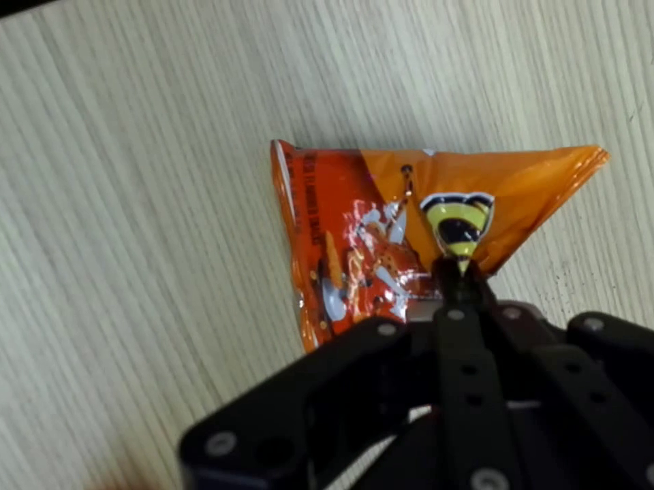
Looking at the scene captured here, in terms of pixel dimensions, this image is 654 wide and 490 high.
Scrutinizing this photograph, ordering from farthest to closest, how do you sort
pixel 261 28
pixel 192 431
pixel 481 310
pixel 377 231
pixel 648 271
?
1. pixel 648 271
2. pixel 261 28
3. pixel 377 231
4. pixel 481 310
5. pixel 192 431

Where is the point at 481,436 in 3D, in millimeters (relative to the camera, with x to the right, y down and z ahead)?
(24, 30, 77)

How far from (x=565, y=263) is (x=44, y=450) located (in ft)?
0.796

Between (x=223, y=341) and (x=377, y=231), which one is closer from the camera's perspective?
(x=377, y=231)

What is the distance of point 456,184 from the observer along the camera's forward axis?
15.9 centimetres

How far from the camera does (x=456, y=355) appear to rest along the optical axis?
4.00 inches

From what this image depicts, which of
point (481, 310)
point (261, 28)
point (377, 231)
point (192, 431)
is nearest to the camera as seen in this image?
point (192, 431)

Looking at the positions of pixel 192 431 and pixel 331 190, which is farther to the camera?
pixel 331 190

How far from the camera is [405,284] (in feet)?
0.547

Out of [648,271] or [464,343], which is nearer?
[464,343]

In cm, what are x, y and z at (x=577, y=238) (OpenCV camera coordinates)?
(11.4, -0.3, 21.9)

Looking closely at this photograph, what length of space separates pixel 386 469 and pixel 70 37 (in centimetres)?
19.6

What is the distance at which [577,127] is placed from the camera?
21.1cm

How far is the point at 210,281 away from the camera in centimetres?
21.5

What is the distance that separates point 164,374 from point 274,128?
0.378ft

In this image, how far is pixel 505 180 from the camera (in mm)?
155

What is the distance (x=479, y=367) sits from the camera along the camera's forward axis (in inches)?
3.82

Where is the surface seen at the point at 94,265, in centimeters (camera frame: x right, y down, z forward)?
(-9.5, 0.9, 21.2)

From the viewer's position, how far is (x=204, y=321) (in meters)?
0.218

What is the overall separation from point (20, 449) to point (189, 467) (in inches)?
7.28

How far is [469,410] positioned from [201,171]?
0.155 m

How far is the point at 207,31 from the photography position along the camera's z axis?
199 mm

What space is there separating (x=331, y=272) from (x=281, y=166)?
4.5cm
